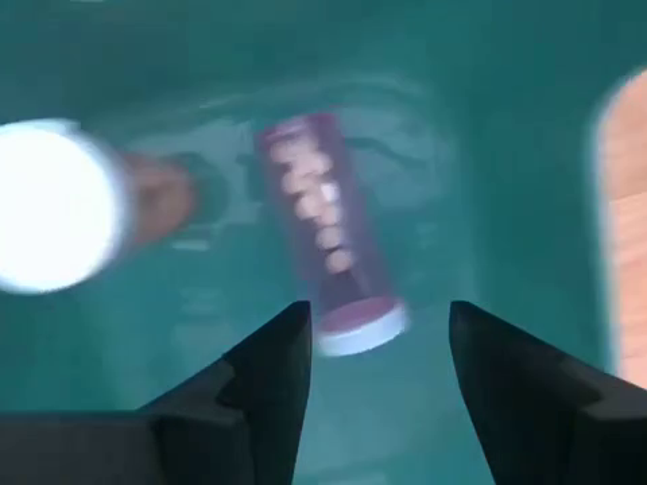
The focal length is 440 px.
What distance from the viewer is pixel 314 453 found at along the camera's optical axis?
15.0cm

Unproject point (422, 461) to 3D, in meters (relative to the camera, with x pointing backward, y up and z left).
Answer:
(-0.153, -0.079, -0.036)

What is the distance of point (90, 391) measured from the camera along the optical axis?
4.88 inches

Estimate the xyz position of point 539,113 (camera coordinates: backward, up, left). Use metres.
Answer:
(-0.090, 0.027, -0.046)

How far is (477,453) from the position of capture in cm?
15.3

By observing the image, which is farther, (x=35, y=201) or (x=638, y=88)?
(x=638, y=88)

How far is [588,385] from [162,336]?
11.8 cm

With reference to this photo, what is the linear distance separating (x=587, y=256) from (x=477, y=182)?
39mm

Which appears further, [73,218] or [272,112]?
[272,112]

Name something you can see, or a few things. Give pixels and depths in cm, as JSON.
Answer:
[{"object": "round white cap", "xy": [27, 206], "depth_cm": 6.9}, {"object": "purple label", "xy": [328, 243], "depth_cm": 13.1}]

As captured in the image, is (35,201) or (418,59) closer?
(35,201)

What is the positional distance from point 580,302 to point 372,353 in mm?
68

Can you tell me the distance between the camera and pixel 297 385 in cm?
8.7

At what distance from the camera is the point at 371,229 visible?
0.448 feet

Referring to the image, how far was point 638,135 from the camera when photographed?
13.9 cm

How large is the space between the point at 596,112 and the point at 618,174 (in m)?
0.076

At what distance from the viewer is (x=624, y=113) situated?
137mm

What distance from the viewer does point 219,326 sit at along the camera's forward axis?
0.139 m
